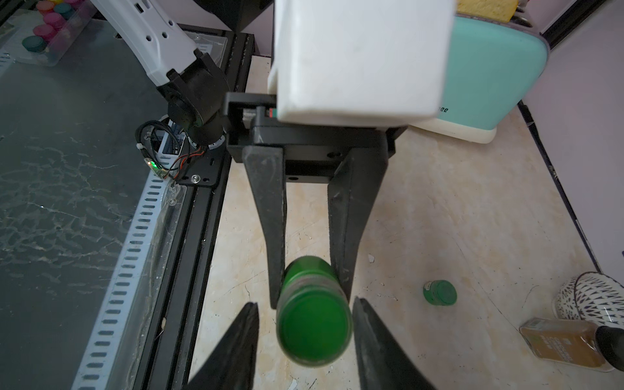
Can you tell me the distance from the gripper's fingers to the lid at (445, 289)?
About 32.9cm.

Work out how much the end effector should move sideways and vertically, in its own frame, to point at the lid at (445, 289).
Right 21.1cm / down 18.6cm.

